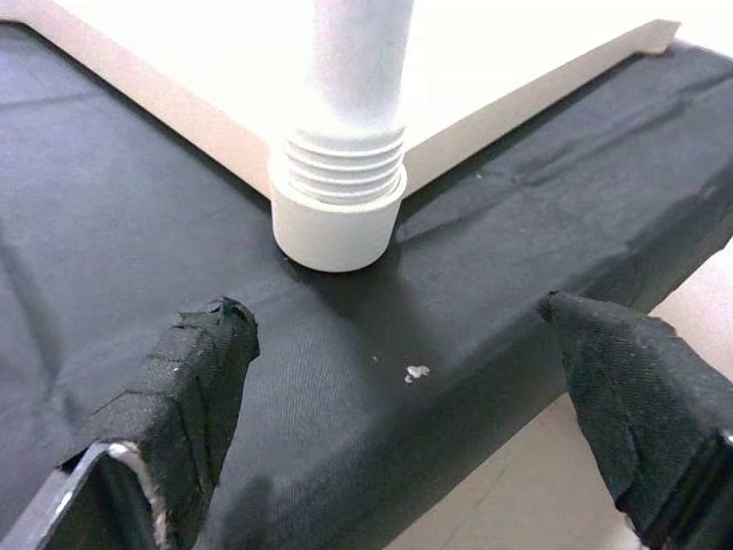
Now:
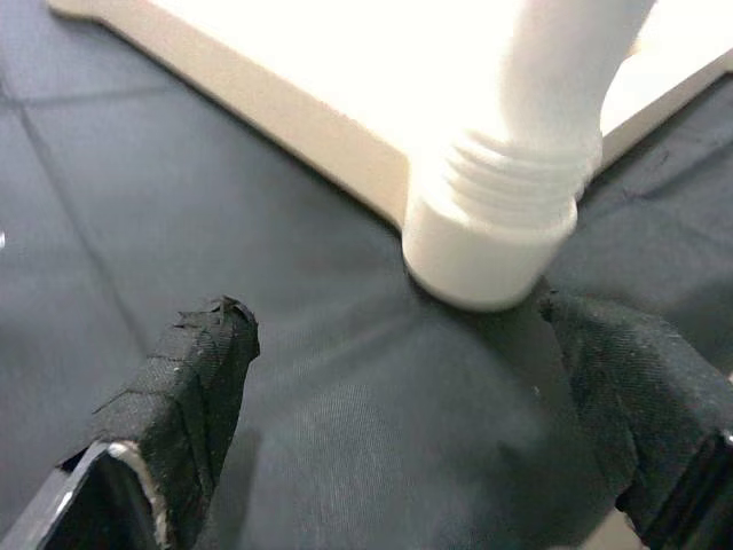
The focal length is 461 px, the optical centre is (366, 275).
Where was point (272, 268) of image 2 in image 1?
[173, 259]
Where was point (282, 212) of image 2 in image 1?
[192, 206]
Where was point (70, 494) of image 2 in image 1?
on the gripper
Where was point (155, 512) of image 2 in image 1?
on the gripper
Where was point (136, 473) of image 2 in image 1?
on the gripper
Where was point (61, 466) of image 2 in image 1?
on the gripper
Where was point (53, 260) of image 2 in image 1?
out of view
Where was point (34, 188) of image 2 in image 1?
out of view
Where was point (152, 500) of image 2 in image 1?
on the gripper
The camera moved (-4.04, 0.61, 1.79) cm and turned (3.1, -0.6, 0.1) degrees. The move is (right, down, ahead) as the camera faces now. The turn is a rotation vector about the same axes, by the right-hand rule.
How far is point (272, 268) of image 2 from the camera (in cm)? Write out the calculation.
Match in image 1: (173, 259)
Lens distortion: small
With the camera's turn undone = (173, 259) rotated by (-3.1, 0.6, -0.1) degrees = (179, 284)
Shift in x = 179 - 272 = -93 px
Pixels from centre = 179 - 366 = -187 px
Depth = (focal length * move right - pixels from centre * move ahead) / shift = (461 * (-4.04) - (-187) * 1.79) / (-93) = (-1862.44 - (-334.73)) / (-93) = -1527.71 / (-93) = 16.4 cm
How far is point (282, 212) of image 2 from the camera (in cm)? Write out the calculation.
Match in image 1: (192, 206)
Lens distortion: small
With the camera's turn undone = (192, 206) rotated by (-3.1, 0.6, -0.1) degrees = (199, 232)
Shift in x = 199 - 282 = -83 px
Pixels from centre = 199 - 366 = -167 px
Depth = (focal length * move right - pixels from centre * move ahead) / shift = (461 * (-4.04) - (-167) * 1.79) / (-83) = (-1862.44 - (-298.93)) / (-83) = -1563.51 / (-83) = 18.8 cm
